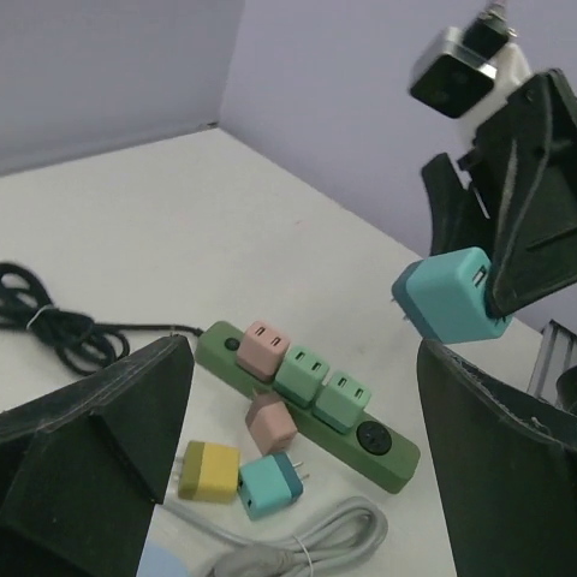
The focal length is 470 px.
[request] Going to the green power strip after the green cube located at (x=303, y=372), would the gripper head left or right?
[reply] Right
[request] After swapping the green cube located at (x=303, y=372) with the green power strip, is the green power strip on the right or left side of the green cube located at (x=303, y=372), as seen by the camera?
[reply] Left
[request] A graduated filter darkens the photo progressively toward its top edge. Which of the green power strip or the green cube located at (x=303, y=372) gets darkened more?
[reply] The green cube
